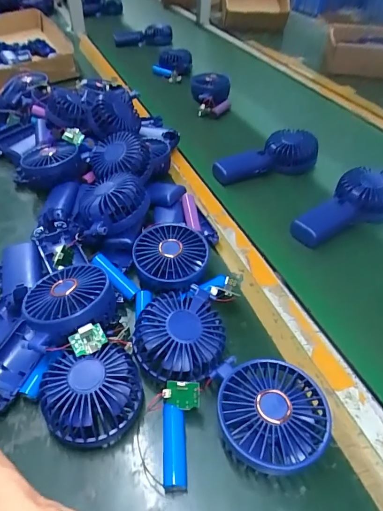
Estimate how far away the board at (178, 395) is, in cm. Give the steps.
Edges: (162, 395), (199, 395)
Physical span ≈ 3.2 cm
Span in the image = 199 − 162 = 37 px
Focal length ≈ 370 px
Depth = focal length × physical span / span in the image = 370 × 3.2 / 37 = 32.0 cm
